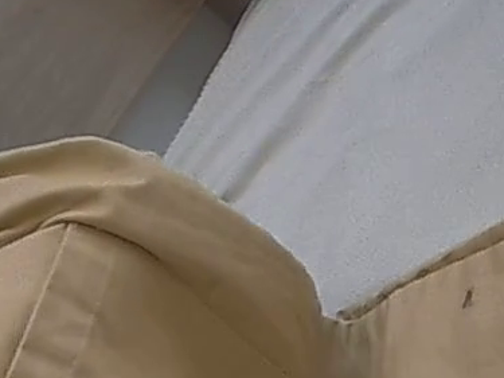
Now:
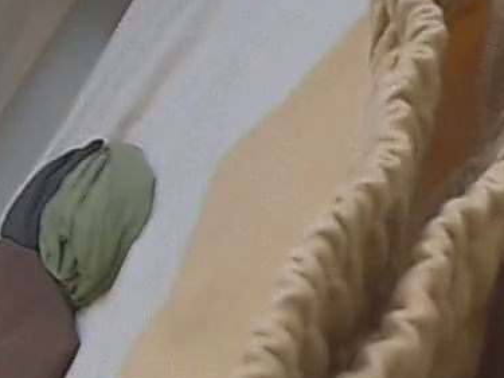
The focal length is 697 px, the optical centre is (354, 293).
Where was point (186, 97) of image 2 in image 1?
[293, 187]
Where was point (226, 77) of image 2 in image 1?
[337, 176]
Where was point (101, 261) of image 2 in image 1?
hidden
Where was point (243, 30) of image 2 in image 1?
[352, 129]
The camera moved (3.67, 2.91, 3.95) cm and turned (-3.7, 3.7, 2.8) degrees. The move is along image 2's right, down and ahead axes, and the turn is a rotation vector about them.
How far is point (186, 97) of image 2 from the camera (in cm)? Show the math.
Match in image 1: (293, 187)
Lens distortion: too large to triangulate
Estimated depth ≈ 50.2 cm
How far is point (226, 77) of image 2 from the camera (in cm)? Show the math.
Match in image 1: (337, 176)
Lens distortion: too large to triangulate
Estimated depth ≈ 44.6 cm
